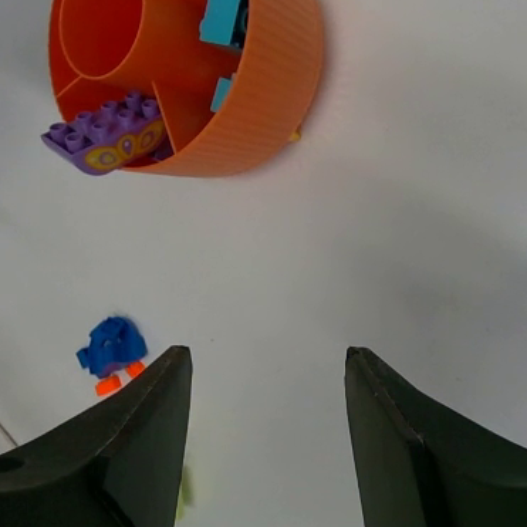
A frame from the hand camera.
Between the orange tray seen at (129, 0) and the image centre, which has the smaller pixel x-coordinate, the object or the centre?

the object

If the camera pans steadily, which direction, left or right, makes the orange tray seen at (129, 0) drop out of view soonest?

right

